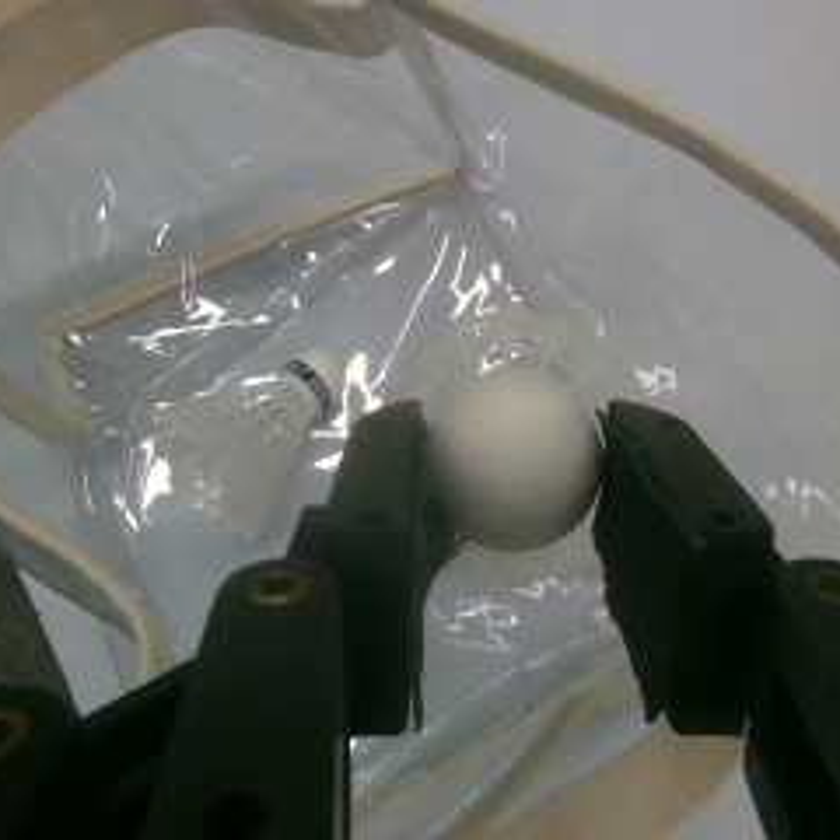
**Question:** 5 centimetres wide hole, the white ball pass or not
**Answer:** Yes.

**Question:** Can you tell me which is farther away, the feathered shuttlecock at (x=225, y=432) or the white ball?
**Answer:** The feathered shuttlecock.

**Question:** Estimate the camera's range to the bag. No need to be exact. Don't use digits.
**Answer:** Thirty-four centimetres.

